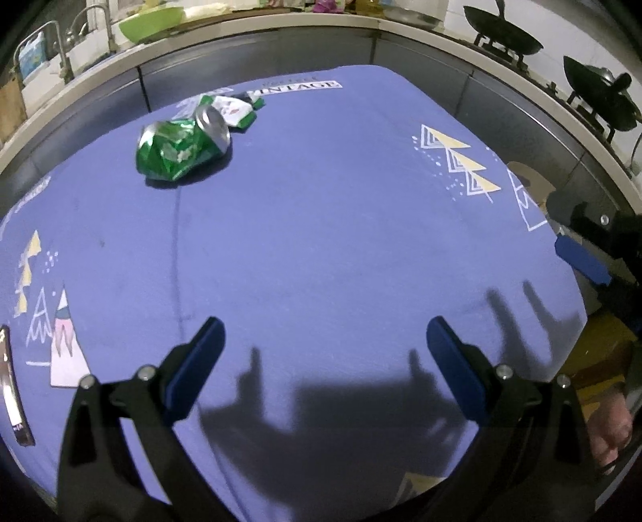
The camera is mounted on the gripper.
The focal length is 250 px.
Please compute the straight-line distance between the surface at (345, 420) and the surface at (441, 361).
=> 7.9 centimeters
What distance separates the surface at (322, 120) from the camera?
=> 28.5 centimeters
Depth estimate for the surface at (199, 250), please.
=> 17.8 centimeters
In this picture, how far from the camera is the surface at (282, 275)?
=> 17.5 centimeters
Between the surface at (441, 361) and the surface at (345, 420), how much farther out is the latter?
=> 3.8 centimeters
How far away does the surface at (114, 229) sit from the point where this was shot?
=> 18.1 centimeters
